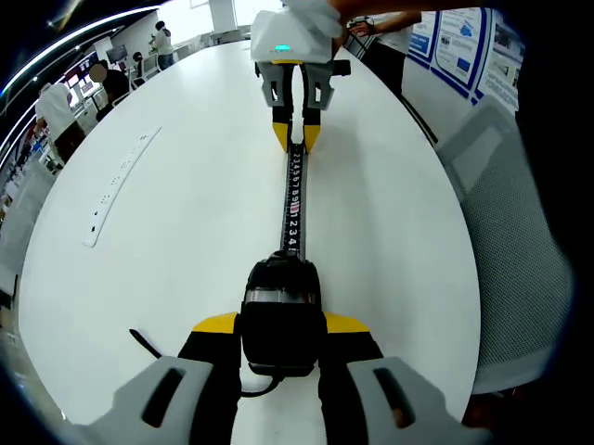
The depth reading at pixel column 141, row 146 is 0.303 meters.
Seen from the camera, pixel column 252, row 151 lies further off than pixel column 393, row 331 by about 0.117 meters.
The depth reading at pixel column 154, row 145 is 0.299 meters.
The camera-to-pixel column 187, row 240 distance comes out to 0.199 meters.
